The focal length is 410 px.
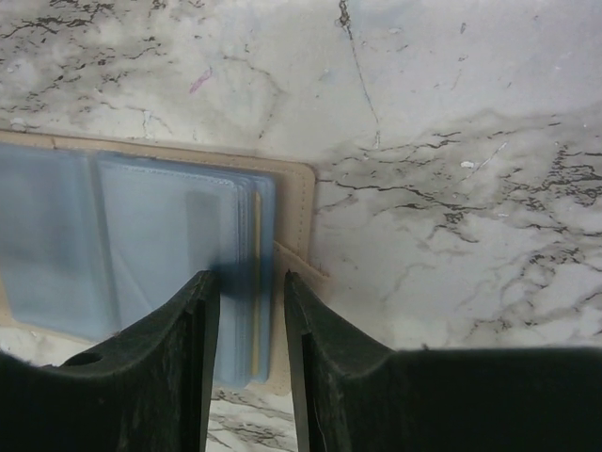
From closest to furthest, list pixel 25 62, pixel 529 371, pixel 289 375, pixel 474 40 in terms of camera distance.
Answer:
pixel 529 371, pixel 474 40, pixel 25 62, pixel 289 375

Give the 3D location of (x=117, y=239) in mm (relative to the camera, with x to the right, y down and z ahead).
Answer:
(-76, 6, 163)

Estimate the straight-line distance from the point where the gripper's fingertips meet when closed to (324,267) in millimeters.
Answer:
29

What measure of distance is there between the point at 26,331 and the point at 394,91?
0.216 metres

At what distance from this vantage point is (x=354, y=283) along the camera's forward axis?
15.7 cm

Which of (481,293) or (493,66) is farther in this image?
(481,293)

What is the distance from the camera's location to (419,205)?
0.458ft

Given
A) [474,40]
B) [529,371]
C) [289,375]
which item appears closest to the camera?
[529,371]

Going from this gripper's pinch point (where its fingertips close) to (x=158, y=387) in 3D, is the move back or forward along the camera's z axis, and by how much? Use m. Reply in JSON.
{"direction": "back", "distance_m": 0.083}

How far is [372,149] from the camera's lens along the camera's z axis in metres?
0.135

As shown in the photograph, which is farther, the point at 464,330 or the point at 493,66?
the point at 464,330

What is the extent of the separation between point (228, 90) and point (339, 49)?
0.038 m

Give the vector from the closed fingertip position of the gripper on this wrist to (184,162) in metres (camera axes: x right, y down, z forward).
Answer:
(-0.024, -0.043, 0.000)

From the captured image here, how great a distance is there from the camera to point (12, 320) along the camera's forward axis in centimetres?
20.1

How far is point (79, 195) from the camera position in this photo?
159mm

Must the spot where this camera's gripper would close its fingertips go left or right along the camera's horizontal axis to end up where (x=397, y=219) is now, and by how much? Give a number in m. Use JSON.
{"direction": "right", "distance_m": 0.051}

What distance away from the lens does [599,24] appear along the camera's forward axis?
11.2cm

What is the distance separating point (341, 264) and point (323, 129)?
0.050 m

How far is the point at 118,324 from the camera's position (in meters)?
0.183

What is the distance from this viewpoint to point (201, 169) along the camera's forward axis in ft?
0.475

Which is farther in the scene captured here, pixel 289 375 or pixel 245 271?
pixel 289 375

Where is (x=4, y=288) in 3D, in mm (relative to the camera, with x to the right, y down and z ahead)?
(-150, 32, 192)

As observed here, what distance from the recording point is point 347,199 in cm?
14.3

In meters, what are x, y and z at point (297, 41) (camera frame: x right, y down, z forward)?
(-0.001, -0.056, 0.125)

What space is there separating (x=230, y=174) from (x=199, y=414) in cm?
7.7

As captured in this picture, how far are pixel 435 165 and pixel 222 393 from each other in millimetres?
143

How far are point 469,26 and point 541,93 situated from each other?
28 millimetres
